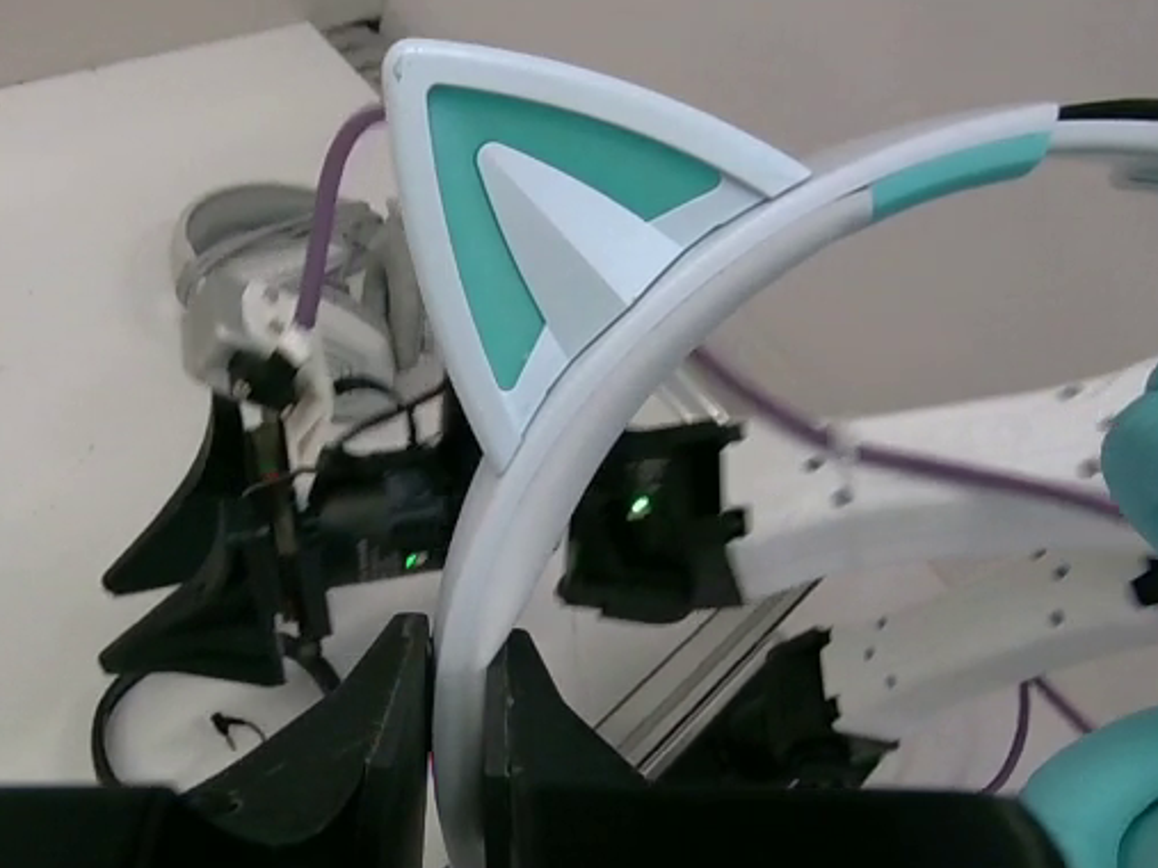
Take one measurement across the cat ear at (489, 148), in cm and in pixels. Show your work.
Actual span: about 3.8 cm
Edge pixels: (394, 48), (634, 299)
Apparent span = sqrt((634 - 394)^2 + (299 - 48)^2) = 347 px
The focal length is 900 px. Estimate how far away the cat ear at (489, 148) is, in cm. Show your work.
Depth = focal length * actual span / apparent span = 900 * 3.8 / 347 = 9.9 cm
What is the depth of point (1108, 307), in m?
0.61
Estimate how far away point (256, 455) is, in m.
0.35
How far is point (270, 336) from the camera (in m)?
0.31
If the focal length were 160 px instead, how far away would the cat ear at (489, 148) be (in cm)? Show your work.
Depth = focal length * actual span / apparent span = 160 * 3.8 / 347 = 1.8 cm
